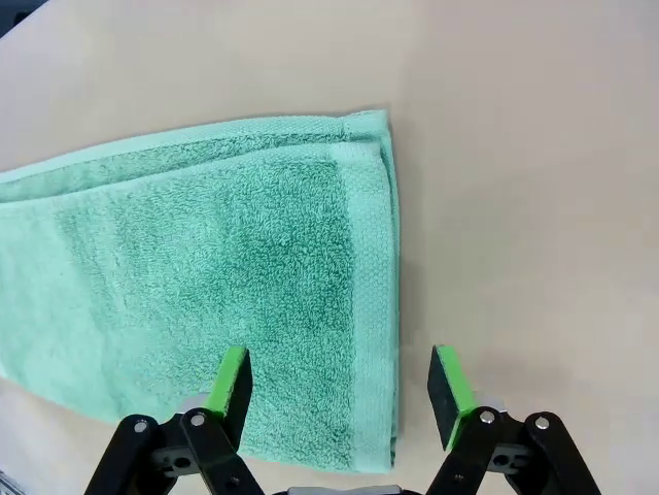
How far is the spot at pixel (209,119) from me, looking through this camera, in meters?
Approximately 0.155 m.
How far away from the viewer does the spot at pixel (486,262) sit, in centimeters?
Approximately 15.0 cm.
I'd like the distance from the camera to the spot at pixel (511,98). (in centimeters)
Approximately 12.8 cm.
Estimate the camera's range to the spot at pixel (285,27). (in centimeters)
Approximately 13.6 cm.
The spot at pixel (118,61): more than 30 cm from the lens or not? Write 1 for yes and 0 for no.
0
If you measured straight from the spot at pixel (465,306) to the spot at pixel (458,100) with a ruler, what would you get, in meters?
Approximately 0.088 m.
